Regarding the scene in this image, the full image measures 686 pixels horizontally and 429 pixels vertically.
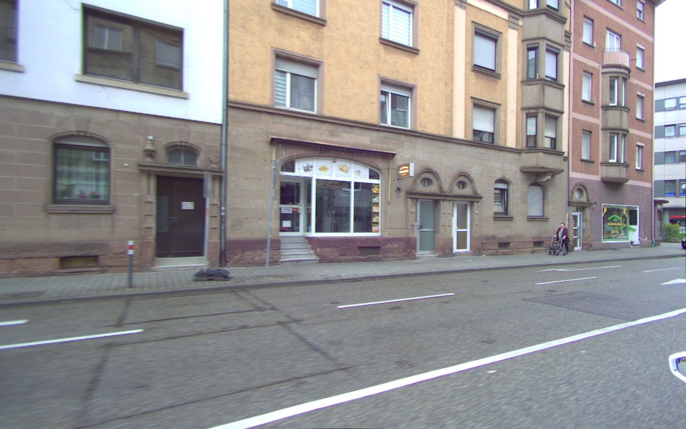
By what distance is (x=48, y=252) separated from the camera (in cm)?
855

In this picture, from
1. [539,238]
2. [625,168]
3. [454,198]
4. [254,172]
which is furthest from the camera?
[625,168]

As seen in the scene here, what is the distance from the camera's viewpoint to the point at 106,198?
9.43 meters

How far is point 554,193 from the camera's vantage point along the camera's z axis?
753 inches

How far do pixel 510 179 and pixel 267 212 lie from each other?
1226 centimetres

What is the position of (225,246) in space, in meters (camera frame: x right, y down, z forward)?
(-3.62, 0.86, 10.63)

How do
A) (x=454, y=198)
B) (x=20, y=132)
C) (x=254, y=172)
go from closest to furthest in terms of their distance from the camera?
(x=20, y=132) → (x=254, y=172) → (x=454, y=198)

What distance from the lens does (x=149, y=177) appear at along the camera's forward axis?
9634 mm

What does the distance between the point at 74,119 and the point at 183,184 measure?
2.94 metres

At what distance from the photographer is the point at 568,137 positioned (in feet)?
64.4

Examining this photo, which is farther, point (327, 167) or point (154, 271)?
point (327, 167)

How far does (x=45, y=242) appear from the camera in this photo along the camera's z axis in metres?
8.54

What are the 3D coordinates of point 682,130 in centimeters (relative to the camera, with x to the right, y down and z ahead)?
(3973, -983, 4144)

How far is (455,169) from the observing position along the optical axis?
1531 cm

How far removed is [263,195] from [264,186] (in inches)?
10.0

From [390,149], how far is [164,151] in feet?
25.2

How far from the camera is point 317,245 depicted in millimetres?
12067

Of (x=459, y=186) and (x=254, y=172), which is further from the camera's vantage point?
(x=459, y=186)

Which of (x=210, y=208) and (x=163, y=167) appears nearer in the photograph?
(x=163, y=167)

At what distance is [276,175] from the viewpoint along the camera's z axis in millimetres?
11471

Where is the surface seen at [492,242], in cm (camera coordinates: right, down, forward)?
(689, 117, 1647)

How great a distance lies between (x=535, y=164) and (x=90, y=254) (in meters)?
18.2

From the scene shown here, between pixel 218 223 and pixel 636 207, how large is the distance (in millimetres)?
26773
